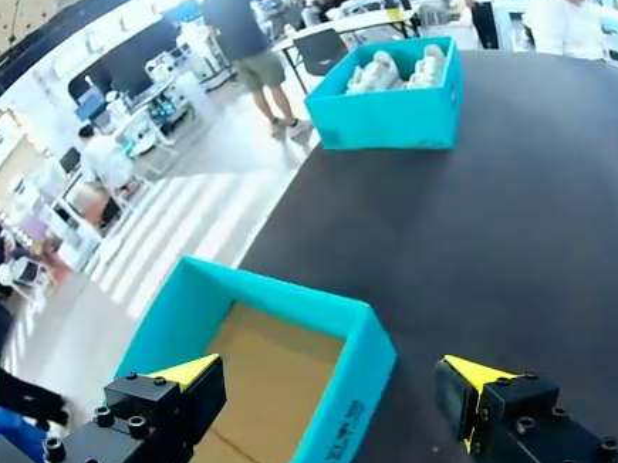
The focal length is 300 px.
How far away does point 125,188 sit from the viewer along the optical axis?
333.8 centimetres

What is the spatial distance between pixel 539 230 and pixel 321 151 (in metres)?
0.50

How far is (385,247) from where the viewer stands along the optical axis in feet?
1.49

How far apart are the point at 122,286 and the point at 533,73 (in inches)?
117.31

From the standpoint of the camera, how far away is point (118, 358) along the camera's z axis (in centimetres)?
171.9

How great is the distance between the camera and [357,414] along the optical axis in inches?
10.33

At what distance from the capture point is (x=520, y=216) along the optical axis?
382 mm

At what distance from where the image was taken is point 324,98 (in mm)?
577

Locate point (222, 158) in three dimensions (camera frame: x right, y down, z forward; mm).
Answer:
(-888, -748, 2924)

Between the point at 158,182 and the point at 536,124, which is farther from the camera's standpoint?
the point at 158,182

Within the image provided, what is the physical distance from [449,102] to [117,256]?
3.18 m

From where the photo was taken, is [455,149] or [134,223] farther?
[134,223]

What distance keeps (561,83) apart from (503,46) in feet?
4.58

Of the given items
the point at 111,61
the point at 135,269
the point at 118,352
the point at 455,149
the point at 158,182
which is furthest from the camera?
the point at 111,61

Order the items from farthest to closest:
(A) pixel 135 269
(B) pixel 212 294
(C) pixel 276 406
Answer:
(A) pixel 135 269 > (B) pixel 212 294 > (C) pixel 276 406

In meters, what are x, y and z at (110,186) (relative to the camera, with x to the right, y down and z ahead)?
(-2.350, -0.551, 2.958)

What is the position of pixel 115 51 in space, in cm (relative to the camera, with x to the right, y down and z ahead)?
(-390.9, -360.2, 426.3)

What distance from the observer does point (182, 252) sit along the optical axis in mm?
2145

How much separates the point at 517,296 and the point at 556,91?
63.1 centimetres

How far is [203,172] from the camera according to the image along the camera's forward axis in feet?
9.51

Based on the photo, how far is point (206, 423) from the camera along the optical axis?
87 mm

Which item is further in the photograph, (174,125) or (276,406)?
(174,125)

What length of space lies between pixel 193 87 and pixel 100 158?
1.88m
